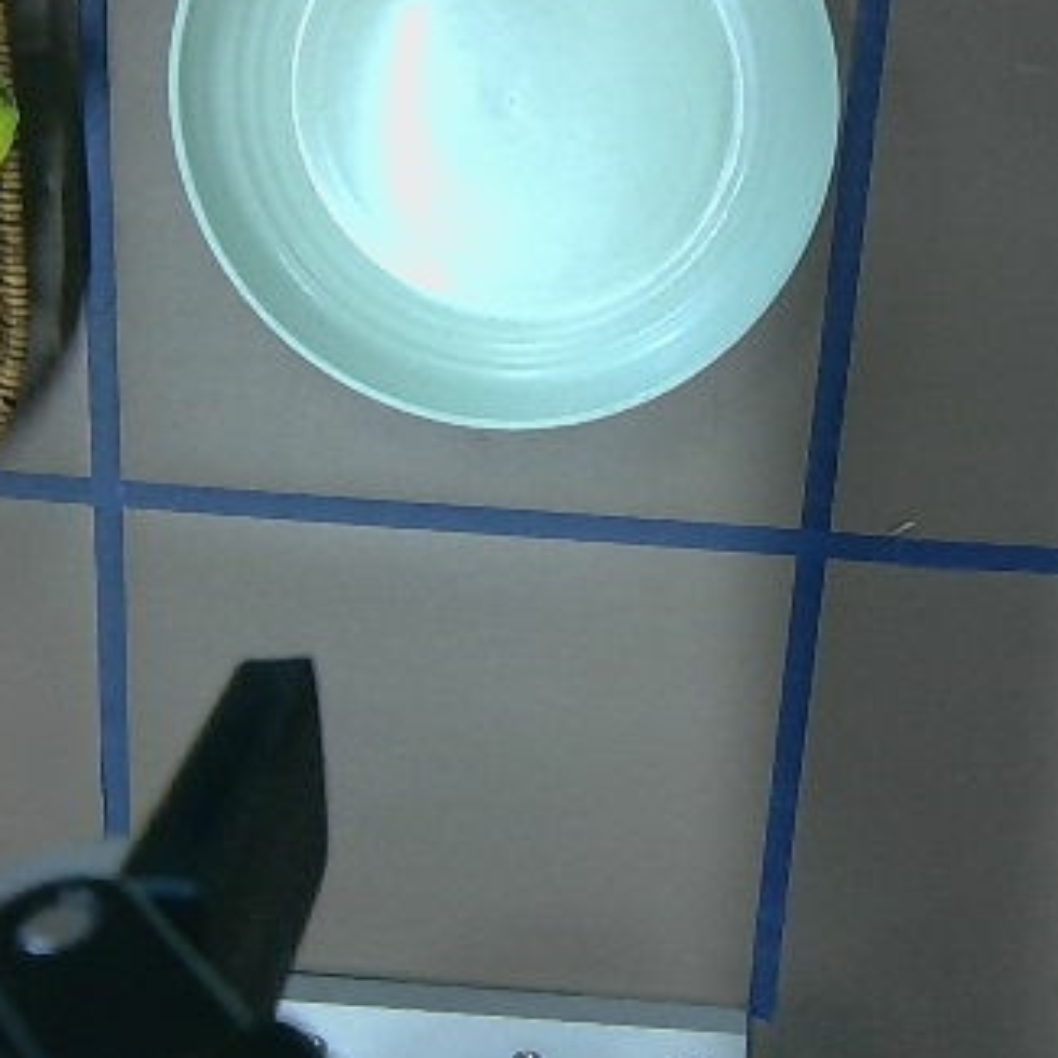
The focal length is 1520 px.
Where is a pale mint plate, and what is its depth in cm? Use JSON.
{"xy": [501, 92], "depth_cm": 46.6}
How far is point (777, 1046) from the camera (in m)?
0.574
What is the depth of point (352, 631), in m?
0.527
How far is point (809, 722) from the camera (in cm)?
53.4
